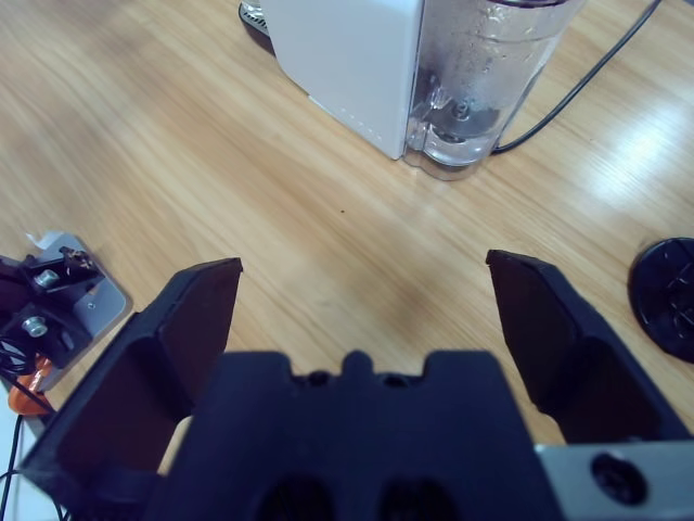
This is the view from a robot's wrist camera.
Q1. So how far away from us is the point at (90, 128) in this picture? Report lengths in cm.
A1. 35.4

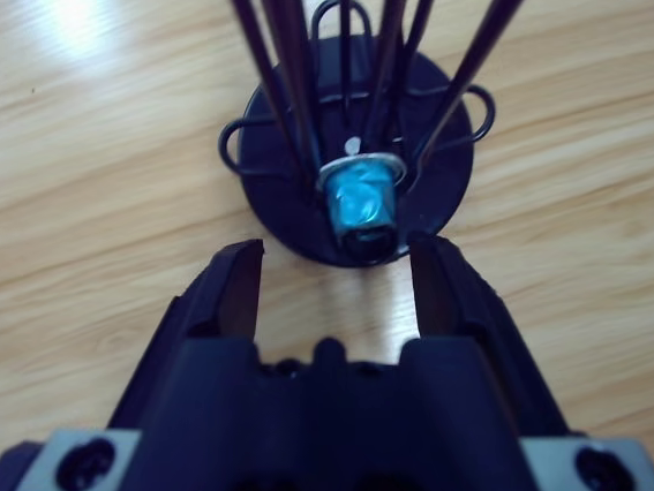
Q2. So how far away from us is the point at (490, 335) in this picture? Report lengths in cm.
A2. 7.0

